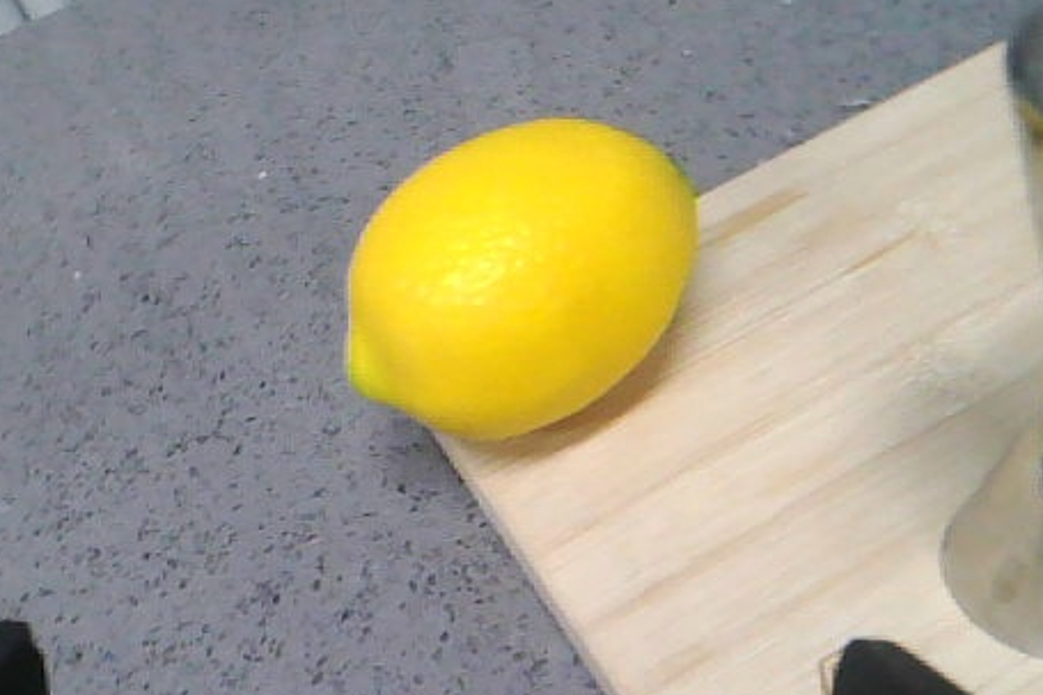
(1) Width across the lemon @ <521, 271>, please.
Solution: around 6.7 cm
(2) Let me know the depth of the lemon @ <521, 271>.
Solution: around 22.7 cm
